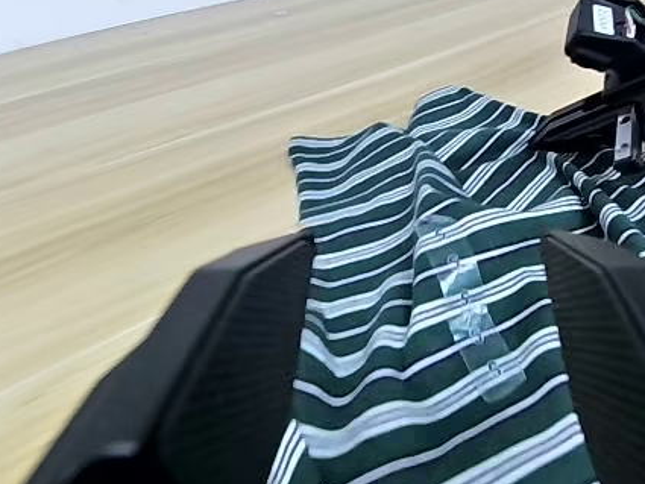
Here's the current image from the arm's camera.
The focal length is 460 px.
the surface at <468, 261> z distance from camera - 229 mm
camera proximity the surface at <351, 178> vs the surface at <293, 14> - the surface at <351, 178>
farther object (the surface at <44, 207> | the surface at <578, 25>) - the surface at <44, 207>
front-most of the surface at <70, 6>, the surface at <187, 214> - the surface at <187, 214>
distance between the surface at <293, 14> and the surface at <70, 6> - 288 mm
